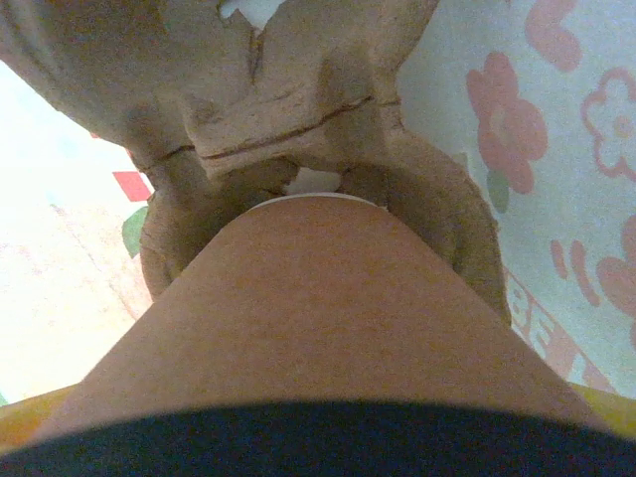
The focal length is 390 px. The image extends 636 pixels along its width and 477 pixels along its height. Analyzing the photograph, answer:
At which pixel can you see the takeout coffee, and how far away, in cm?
[318, 308], 6.5 cm

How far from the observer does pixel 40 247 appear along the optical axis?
0.554ft

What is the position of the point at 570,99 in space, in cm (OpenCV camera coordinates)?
(8.5, -4.6, 12.8)

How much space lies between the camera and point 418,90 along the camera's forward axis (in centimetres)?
13.0

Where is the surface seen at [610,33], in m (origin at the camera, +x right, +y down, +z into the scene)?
(0.091, -0.063, 0.118)

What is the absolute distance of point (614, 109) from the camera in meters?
0.13

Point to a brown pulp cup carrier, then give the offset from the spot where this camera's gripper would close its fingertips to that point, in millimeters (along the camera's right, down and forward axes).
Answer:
(278,109), offset (-11, -73, 20)

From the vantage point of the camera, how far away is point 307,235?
0.291 feet

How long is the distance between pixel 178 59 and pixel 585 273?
0.561ft

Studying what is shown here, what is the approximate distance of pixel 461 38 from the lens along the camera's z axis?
0.398 feet

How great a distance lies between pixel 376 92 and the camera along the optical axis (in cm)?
10.9

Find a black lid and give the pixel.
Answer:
(318, 447)

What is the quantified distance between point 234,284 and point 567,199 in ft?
0.43

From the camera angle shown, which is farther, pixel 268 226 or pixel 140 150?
pixel 140 150

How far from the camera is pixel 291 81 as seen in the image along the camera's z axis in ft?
0.36

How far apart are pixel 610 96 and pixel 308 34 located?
0.10 metres

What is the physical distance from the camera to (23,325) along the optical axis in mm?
192

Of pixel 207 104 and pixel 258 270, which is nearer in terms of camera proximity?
pixel 258 270

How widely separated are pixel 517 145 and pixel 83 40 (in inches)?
5.41

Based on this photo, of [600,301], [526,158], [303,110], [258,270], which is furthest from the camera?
[600,301]
